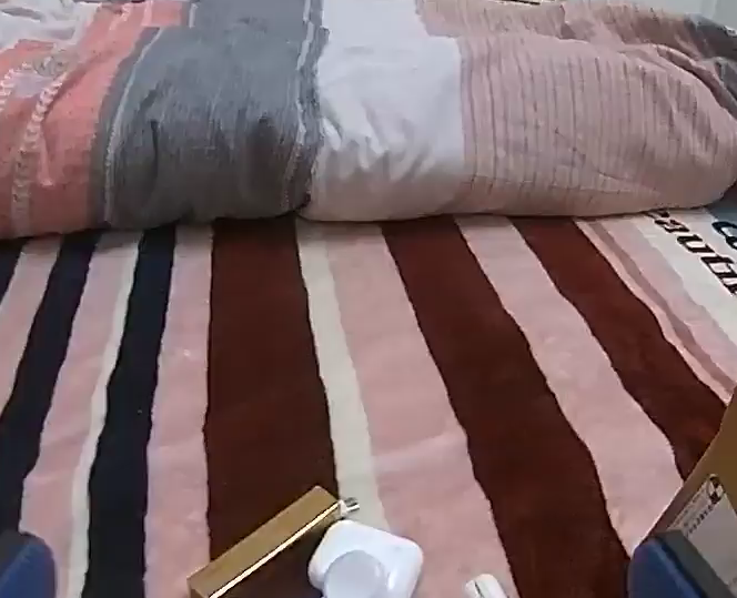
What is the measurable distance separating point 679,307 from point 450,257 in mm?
215

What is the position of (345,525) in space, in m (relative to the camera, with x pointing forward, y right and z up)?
(0.333, -0.011, -0.115)

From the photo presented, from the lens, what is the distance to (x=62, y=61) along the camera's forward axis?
1.835 ft

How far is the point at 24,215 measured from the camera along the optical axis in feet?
1.734

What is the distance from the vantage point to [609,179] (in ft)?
2.219

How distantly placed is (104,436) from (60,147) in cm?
26.8

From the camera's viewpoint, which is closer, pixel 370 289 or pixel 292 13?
pixel 370 289

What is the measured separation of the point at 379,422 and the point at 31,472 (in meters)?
0.210

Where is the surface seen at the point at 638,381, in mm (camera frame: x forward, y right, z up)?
(464, 197, -58)

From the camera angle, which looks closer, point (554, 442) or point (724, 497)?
point (724, 497)

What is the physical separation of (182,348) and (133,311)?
0.213 feet

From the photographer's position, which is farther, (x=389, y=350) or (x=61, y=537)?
(x=389, y=350)

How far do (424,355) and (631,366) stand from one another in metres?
0.159

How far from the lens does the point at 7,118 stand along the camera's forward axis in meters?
0.497

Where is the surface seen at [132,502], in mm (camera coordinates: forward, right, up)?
(340, -127, -109)

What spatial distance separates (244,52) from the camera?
59.6cm

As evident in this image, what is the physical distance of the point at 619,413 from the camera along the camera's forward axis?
43.2 centimetres

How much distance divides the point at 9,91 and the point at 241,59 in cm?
21.0

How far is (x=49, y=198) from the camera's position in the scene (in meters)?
0.523

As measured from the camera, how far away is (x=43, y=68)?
0.543 m

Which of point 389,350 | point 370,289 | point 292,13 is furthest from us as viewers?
point 292,13

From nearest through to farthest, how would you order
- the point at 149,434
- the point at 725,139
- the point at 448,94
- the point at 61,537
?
the point at 61,537 → the point at 149,434 → the point at 448,94 → the point at 725,139

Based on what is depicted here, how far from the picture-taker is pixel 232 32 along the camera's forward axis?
24.88 inches
